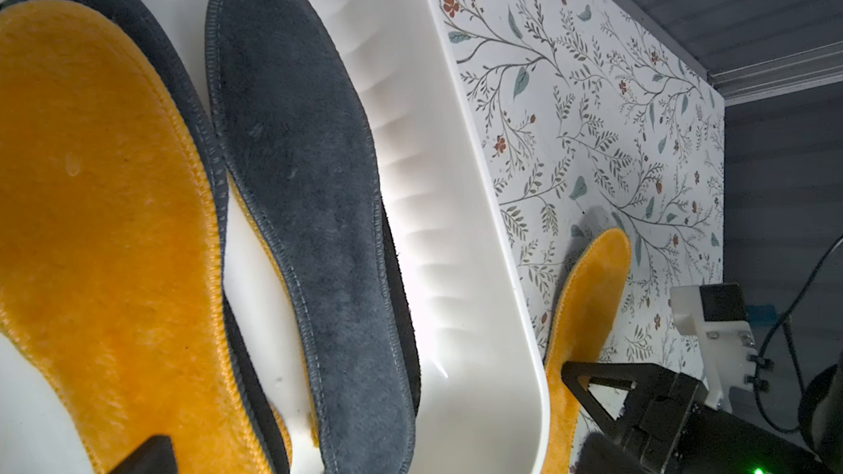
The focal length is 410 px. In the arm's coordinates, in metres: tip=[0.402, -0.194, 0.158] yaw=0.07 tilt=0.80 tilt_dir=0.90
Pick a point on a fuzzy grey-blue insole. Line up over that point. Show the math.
Fuzzy grey-blue insole: pixel (302, 205)
Going straight down, the gripper lands at: (237, 364)
Gap right in the picture ~ 0.028 m
Gap up in the picture ~ 0.068 m
Picture right, in the arm's axes = (cos(yaw), sin(yaw)) = (cos(0.07), sin(0.07)) = (0.998, 0.070)
Picture up, in the arm's axes = (-sin(yaw), cos(yaw)) = (-0.070, 0.998)
Move = gap right * picture right + gap up * picture up = 0.028 * (0.998, 0.070) + 0.068 * (-0.070, 0.998) = (0.023, 0.070) m
New position = tip + move = (0.402, -0.194) + (0.023, 0.070) = (0.425, -0.124) m
Distance to move = sqrt(0.023**2 + 0.070**2) = 0.074 m
Lined up before moving (within 0.02 m)? 0.074 >= 0.02, so no
